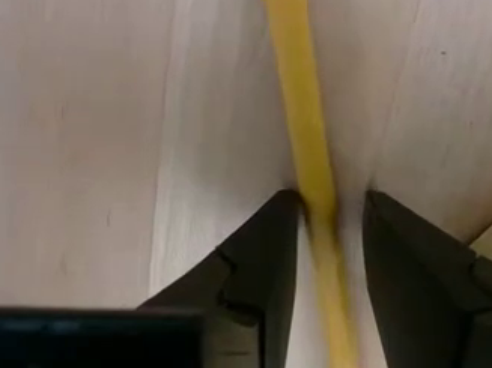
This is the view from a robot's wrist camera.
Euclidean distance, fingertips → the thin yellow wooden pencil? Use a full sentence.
The Euclidean distance from the gripper fingertips to the thin yellow wooden pencil is 2.7 cm.

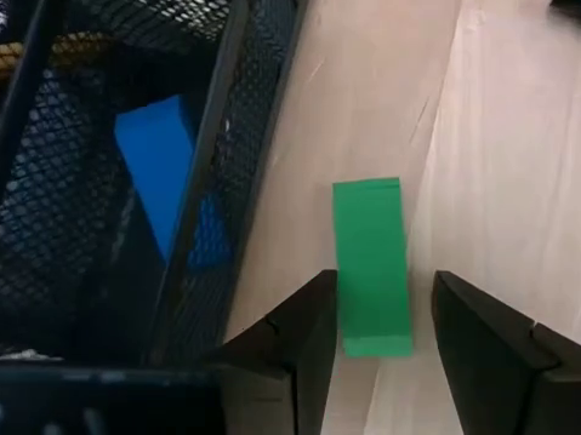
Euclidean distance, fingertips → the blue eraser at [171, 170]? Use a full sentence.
The Euclidean distance from the gripper fingertips to the blue eraser at [171, 170] is 7.1 cm.

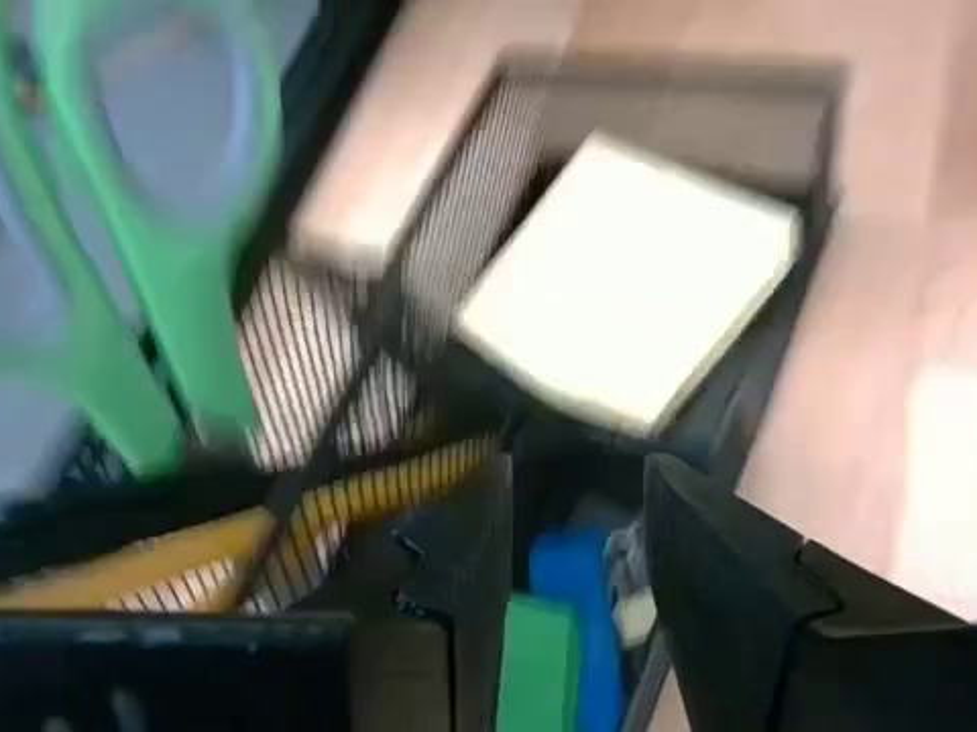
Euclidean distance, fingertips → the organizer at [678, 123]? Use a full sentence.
The Euclidean distance from the gripper fingertips to the organizer at [678, 123] is 15.6 cm.

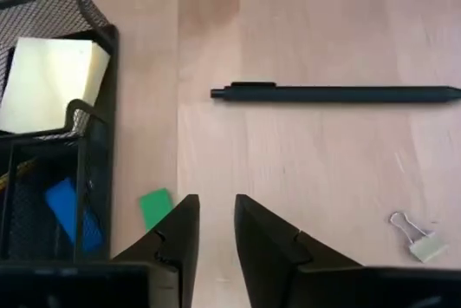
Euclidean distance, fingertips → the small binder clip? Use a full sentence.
The Euclidean distance from the gripper fingertips to the small binder clip is 12.0 cm.

